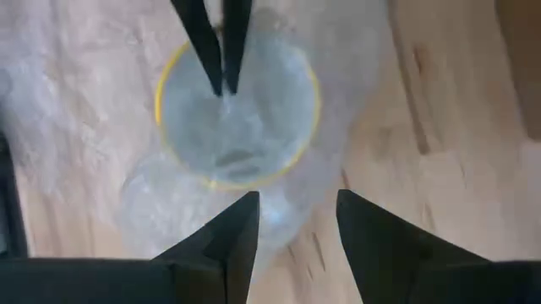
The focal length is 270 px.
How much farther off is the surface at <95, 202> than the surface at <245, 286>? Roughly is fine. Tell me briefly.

Just about 17 centimetres.

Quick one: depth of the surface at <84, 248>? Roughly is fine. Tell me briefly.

I'd estimate 25 centimetres.

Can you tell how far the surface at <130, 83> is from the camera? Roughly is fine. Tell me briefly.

Around 26 centimetres.

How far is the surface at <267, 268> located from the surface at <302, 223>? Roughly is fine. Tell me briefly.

Approximately 5 centimetres.

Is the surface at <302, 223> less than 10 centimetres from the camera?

no

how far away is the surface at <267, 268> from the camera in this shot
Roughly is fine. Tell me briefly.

It's roughly 24 centimetres from the lens.

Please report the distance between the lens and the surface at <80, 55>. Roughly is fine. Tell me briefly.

Approximately 26 centimetres.

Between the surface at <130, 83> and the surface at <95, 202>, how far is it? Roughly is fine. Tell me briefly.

They're about 12 centimetres apart.

